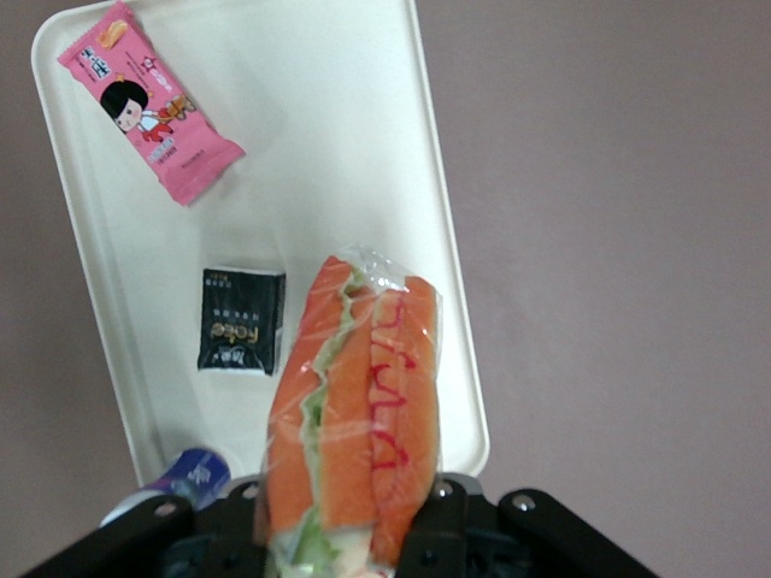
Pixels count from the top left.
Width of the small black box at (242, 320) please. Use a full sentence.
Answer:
Width-wise, the small black box at (242, 320) comes in at 5.4 centimeters.
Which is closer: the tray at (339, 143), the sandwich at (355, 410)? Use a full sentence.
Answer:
In the comparison between the tray at (339, 143) and the sandwich at (355, 410), the closer to the camera is the sandwich.
